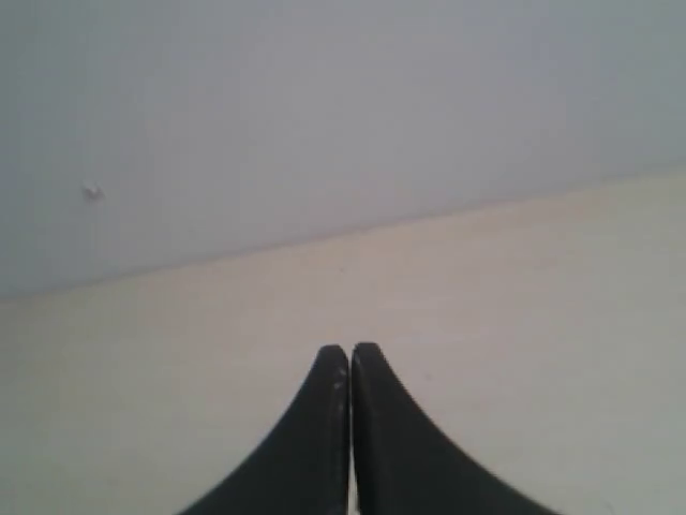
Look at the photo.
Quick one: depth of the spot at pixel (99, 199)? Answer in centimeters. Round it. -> It's roughly 64 centimeters from the lens.
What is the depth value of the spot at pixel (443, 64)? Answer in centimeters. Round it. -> Roughly 47 centimeters.
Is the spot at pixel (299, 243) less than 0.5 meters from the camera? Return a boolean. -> false
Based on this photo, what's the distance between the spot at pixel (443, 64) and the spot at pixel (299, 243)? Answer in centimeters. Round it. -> roughly 27 centimeters
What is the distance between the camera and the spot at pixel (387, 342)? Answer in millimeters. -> Looks like 491 millimeters.
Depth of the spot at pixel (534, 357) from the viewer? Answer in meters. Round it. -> 0.42 meters or so.
